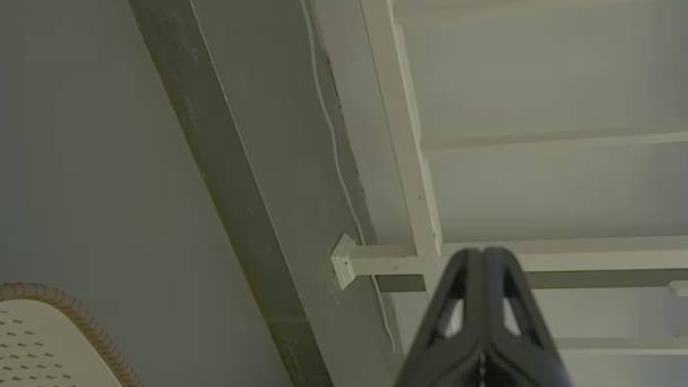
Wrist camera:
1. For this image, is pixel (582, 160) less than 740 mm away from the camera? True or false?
false
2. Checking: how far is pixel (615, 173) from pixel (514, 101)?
About 240 mm, straight-line.
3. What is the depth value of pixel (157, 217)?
Looks like 728 mm.
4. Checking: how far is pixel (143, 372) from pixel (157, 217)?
About 183 mm.
